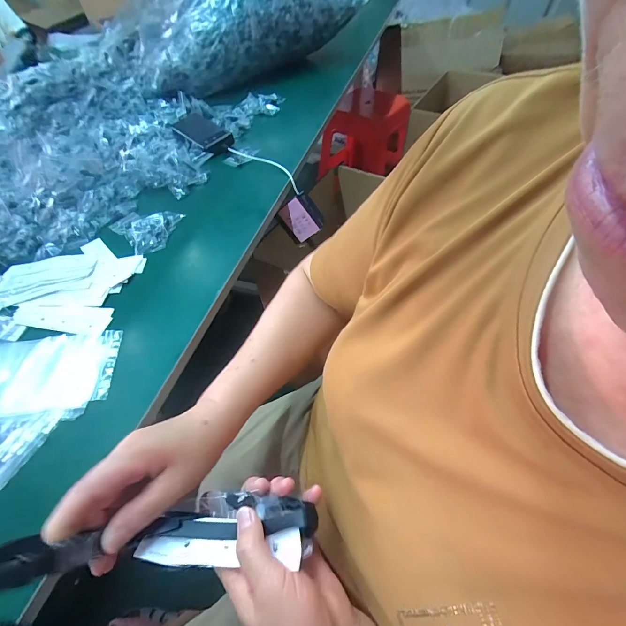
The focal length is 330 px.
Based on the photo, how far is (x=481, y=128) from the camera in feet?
0.63

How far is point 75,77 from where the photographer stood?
0.86 m

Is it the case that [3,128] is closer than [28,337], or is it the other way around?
[28,337]

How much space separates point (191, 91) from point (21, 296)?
0.69m

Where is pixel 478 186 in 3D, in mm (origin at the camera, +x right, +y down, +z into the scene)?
(99, -75, 194)

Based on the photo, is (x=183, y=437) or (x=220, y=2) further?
(x=220, y=2)

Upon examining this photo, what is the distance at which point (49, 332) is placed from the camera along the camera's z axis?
446 mm

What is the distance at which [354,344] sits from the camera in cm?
26.1

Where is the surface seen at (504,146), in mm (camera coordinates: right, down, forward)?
(108, -94, 184)

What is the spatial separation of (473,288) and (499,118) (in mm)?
99

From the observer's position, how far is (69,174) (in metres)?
0.62

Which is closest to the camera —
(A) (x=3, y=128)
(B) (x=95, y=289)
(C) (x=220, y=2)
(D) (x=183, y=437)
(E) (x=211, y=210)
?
(D) (x=183, y=437)

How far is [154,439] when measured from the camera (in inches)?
10.93

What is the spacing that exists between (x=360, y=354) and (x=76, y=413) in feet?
1.12

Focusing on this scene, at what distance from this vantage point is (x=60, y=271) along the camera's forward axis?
509mm

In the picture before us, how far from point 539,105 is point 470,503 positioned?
21.8 cm

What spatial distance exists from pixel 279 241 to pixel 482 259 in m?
0.55

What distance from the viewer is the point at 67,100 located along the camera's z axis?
2.653 ft

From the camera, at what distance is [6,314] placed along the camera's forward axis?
1.538 ft

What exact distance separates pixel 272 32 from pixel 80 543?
115.3cm

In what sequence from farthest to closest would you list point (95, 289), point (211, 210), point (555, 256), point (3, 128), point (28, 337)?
point (3, 128) → point (211, 210) → point (95, 289) → point (28, 337) → point (555, 256)

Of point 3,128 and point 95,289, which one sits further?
point 3,128

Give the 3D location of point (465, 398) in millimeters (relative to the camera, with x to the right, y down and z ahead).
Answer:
(85, 47, 181)
